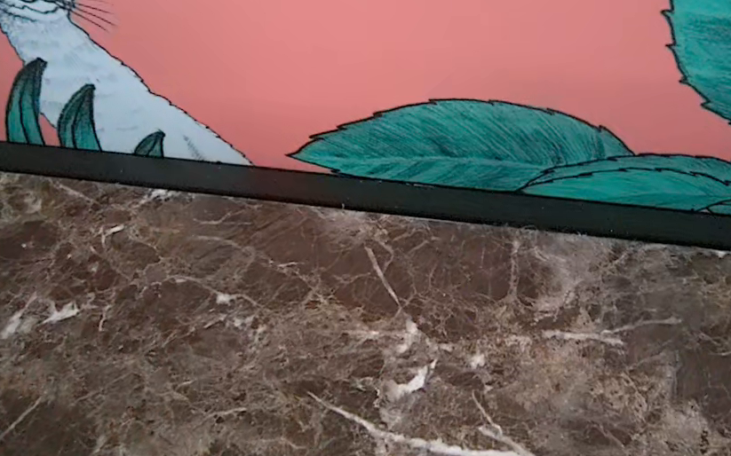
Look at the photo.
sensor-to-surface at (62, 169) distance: 48.9 cm
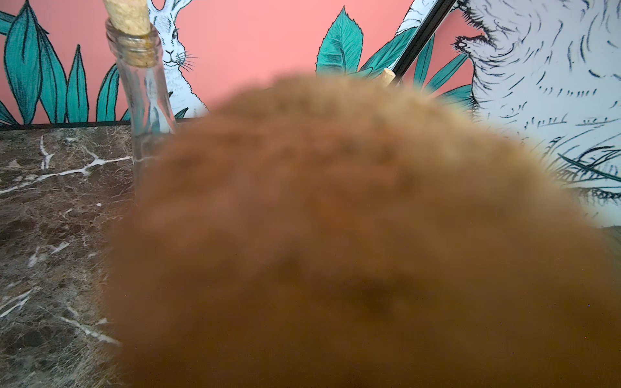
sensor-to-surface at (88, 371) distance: 26.8 cm
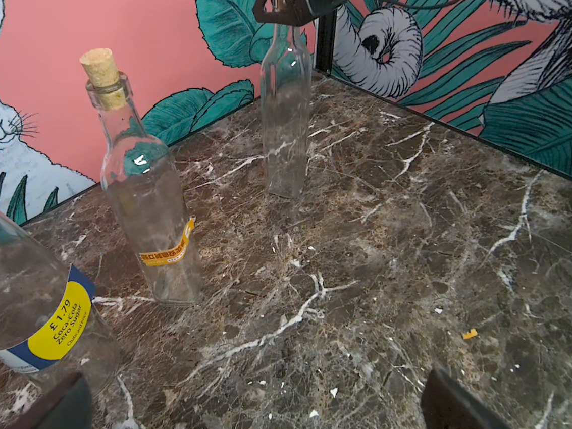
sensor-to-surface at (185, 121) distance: 64.3 cm
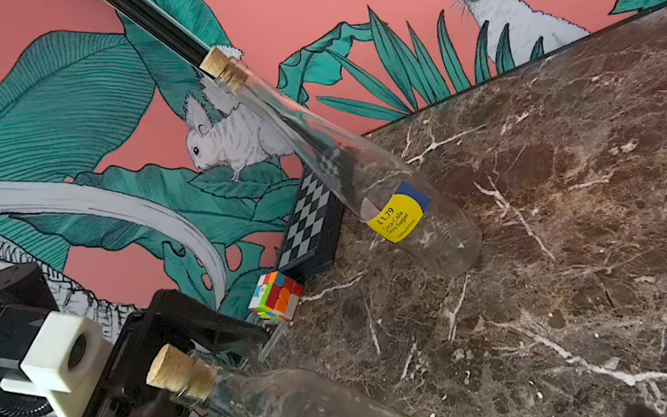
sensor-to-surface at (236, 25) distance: 83.3 cm
